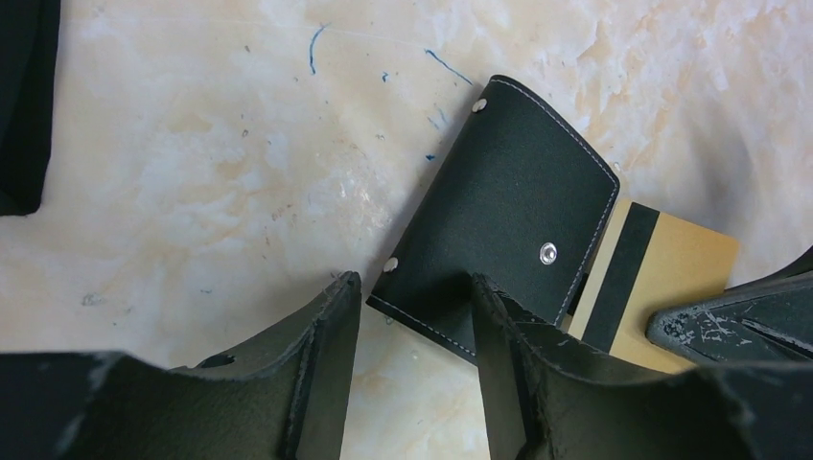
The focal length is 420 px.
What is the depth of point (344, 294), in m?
0.120
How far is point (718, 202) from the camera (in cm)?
24.6
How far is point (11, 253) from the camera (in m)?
0.115
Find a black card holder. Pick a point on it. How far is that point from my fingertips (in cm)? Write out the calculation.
Where the fingertips would meet: pixel (413, 283), depth ≈ 14.9 cm
Black card holder: pixel (521, 196), depth ≈ 16.3 cm
Forward = object depth − fingertip depth = 16.3 − 14.9 = 1.4 cm
Right of the fingertips ≈ 4.2 cm
Down from the fingertips ≈ -3.2 cm
Straight-line distance = √(forward² + right² + down²) = √(1.4² + 4.2² + (-3.2)²) = 5.5 cm
